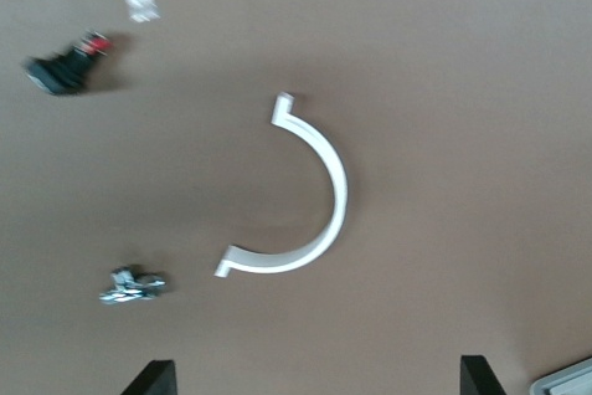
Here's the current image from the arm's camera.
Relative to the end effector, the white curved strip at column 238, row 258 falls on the left.
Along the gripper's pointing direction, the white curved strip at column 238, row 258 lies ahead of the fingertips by 32 cm.
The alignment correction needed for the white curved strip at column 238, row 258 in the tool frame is 10 cm left and 4 cm down.
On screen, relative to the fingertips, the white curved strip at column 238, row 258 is higher.
